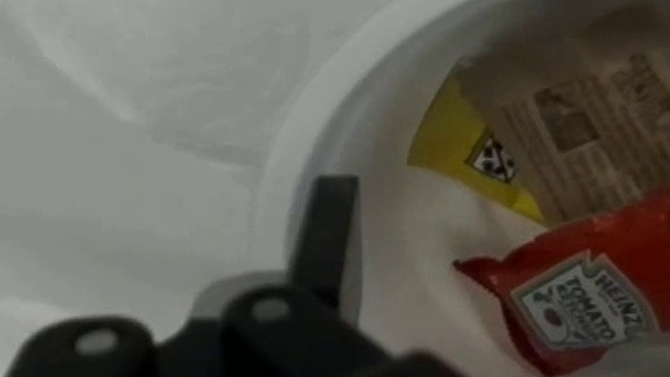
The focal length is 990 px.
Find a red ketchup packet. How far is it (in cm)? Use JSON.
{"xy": [605, 282], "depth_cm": 21.8}
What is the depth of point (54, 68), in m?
0.24
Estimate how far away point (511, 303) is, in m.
0.23
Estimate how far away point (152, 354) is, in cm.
10.8
